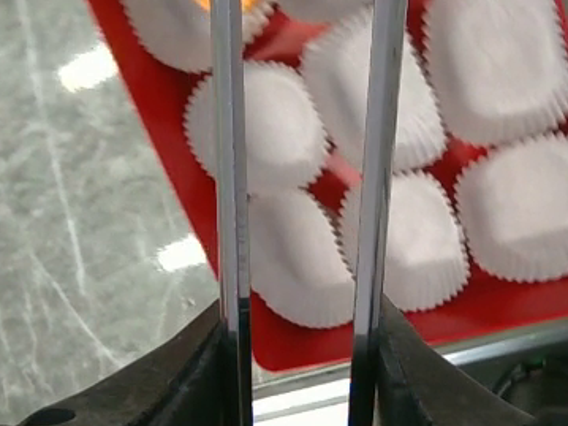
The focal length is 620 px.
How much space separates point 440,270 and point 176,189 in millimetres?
155

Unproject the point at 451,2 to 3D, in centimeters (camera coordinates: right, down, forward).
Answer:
(8.3, -10.4, 30.6)

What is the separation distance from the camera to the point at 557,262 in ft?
1.064

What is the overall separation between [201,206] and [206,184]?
18mm

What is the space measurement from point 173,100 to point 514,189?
7.54 inches

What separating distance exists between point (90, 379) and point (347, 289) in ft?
0.743

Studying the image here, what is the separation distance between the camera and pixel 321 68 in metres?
0.322

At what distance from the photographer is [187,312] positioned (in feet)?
1.407

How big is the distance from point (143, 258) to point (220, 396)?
1.103 ft

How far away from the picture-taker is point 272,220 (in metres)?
0.372

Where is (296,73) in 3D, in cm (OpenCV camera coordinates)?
(0.7, -7.1, 31.9)

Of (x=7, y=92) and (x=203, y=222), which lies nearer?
(x=203, y=222)

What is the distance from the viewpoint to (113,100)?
0.385 meters

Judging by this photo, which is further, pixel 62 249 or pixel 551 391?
pixel 62 249

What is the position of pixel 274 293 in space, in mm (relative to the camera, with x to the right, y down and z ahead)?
(-5, 48, 373)

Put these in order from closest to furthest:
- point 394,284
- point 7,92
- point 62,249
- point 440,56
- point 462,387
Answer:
point 462,387 → point 440,56 → point 394,284 → point 7,92 → point 62,249

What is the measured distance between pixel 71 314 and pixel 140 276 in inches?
2.82

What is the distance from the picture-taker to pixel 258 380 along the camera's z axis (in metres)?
0.432

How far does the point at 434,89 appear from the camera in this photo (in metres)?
0.319

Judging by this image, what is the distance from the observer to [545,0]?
0.295m

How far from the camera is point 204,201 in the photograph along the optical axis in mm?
344

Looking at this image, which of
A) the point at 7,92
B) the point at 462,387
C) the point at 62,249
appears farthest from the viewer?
the point at 62,249

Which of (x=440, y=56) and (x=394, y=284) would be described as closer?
(x=440, y=56)
